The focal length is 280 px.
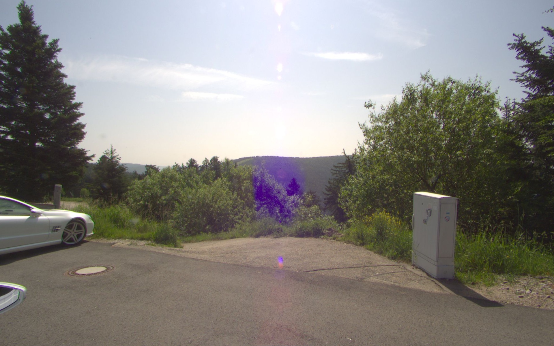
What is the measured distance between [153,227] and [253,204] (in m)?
8.56

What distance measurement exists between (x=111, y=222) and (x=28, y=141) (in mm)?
10924

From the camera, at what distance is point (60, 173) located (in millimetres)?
17145

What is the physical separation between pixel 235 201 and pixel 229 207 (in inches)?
44.6

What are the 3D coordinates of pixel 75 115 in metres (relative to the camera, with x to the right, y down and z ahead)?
(-12.14, -3.65, 17.06)

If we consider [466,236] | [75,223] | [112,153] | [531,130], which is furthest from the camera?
[112,153]

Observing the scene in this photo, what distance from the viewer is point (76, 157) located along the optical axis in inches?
709

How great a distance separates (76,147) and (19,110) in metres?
3.93

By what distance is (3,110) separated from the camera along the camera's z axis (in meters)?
15.2

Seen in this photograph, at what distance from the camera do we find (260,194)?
61.2 ft

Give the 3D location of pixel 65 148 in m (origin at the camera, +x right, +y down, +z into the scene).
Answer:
(-12.56, -1.69, 16.82)

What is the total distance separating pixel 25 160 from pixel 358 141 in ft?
58.3

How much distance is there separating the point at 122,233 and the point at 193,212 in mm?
7313

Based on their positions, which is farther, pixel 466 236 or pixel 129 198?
pixel 129 198

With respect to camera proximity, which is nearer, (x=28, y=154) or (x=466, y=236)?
(x=466, y=236)

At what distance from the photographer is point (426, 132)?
9.33 metres

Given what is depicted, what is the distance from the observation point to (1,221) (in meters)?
5.36

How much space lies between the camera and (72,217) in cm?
697

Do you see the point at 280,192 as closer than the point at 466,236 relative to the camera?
No

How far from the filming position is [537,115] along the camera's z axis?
8.44 metres

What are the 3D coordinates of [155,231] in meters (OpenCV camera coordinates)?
(-3.60, 1.53, 8.37)

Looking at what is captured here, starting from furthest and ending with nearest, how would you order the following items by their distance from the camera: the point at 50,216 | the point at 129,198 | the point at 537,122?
1. the point at 129,198
2. the point at 537,122
3. the point at 50,216

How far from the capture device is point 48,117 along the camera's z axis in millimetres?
15934
